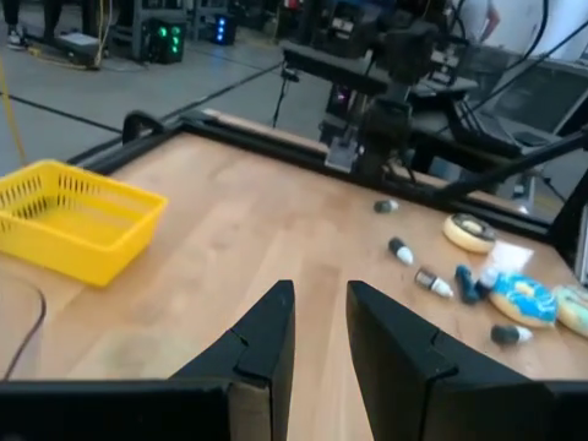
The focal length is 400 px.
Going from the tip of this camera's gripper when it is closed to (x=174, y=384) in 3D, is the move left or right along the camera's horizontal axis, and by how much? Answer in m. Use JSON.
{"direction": "left", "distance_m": 0.018}

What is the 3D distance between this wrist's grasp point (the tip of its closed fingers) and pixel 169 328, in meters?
0.28

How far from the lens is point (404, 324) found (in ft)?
0.26

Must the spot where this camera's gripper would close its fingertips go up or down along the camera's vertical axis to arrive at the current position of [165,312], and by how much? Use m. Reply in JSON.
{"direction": "down", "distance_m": 0.066}

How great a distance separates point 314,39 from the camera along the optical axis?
1.15 metres

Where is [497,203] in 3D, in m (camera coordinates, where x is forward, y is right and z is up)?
(0.780, 0.395, 0.032)

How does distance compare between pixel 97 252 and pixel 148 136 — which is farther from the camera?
pixel 148 136

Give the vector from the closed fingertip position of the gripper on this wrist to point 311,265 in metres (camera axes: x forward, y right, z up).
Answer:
(0.375, 0.014, -0.034)

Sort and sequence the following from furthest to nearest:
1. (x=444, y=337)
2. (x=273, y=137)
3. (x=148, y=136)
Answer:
(x=273, y=137), (x=148, y=136), (x=444, y=337)

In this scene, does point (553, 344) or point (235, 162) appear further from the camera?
point (235, 162)

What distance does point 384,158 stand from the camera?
72.6 centimetres

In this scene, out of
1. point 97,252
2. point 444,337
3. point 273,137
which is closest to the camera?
point 444,337

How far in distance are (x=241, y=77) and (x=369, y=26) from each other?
4373mm

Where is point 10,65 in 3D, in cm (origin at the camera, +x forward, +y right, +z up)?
(325.0, -238.8, 130.4)

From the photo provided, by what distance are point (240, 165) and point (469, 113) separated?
0.69m

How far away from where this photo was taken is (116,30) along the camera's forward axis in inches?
158.02

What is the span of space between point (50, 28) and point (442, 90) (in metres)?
3.85

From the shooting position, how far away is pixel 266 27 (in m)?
5.78

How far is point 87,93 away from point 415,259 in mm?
3311

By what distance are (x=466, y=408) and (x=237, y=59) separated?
5.56m

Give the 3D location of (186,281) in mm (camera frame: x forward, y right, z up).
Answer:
(406, -111, -63)

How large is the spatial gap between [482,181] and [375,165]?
185 millimetres

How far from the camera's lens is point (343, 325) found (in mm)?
408

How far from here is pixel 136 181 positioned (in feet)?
1.82

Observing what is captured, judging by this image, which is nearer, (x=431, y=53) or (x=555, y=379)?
(x=555, y=379)

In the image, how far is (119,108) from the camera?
9.892ft

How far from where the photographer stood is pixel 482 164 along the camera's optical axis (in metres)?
0.91
